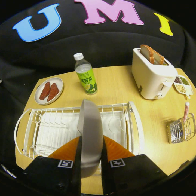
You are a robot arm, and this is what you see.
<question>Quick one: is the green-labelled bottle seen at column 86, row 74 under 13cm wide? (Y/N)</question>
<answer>Y</answer>
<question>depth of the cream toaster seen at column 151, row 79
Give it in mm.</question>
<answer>232mm</answer>
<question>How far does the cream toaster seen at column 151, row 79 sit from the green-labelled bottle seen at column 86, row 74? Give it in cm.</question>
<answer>22.7cm</answer>
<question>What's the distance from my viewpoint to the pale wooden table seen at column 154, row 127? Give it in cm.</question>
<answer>25.8cm</answer>
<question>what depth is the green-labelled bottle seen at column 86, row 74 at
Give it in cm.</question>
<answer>30.0cm</answer>
